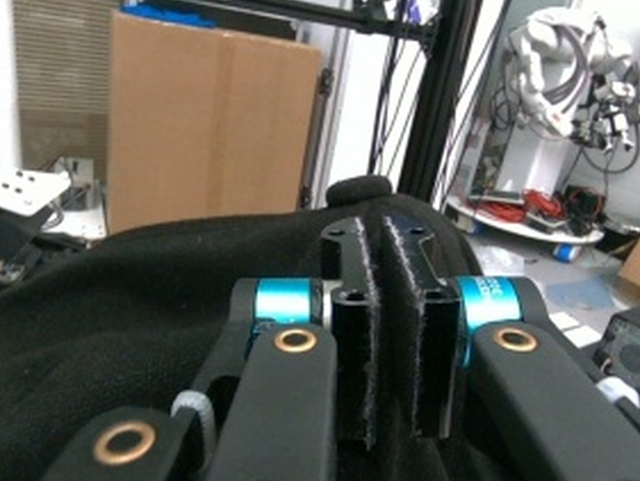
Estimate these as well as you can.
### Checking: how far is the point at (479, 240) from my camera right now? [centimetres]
275.6 centimetres

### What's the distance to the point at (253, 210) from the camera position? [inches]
75.1 inches

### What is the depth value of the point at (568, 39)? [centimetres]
255.6 centimetres

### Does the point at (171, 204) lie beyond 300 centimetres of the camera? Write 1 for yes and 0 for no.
0

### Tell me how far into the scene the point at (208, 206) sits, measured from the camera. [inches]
71.6 inches

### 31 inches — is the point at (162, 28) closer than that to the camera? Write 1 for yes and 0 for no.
0

